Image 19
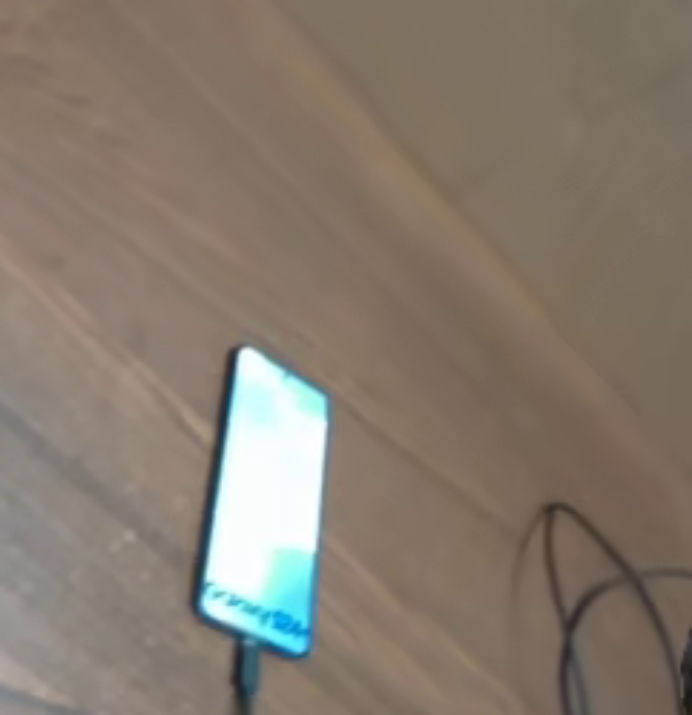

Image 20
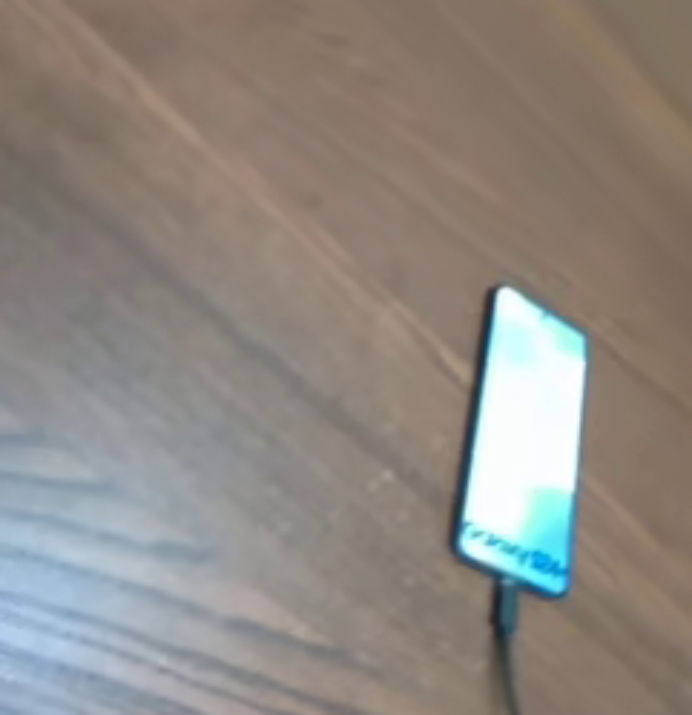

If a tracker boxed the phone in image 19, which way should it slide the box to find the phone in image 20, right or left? right
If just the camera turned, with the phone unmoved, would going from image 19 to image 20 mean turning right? no
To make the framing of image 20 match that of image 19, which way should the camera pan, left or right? right
